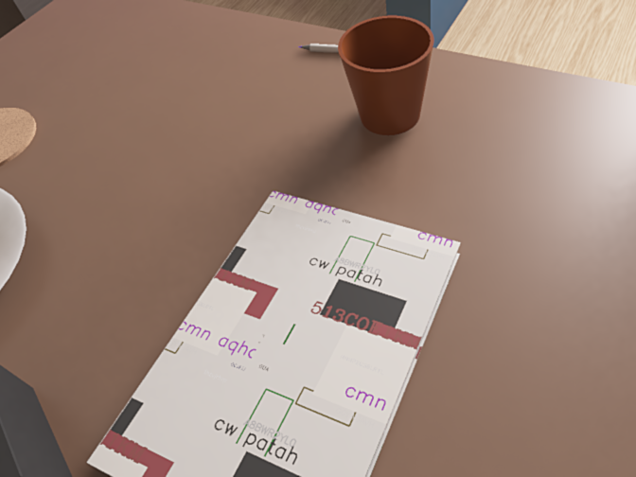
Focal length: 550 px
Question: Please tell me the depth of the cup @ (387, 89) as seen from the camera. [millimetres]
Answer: around 463mm

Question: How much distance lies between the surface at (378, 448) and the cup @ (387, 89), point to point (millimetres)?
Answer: around 284mm

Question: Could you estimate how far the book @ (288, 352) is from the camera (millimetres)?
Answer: around 378mm

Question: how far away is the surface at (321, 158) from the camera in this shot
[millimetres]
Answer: around 511mm

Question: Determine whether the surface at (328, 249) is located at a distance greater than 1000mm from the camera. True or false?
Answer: false

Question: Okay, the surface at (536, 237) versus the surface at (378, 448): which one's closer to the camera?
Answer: the surface at (378, 448)

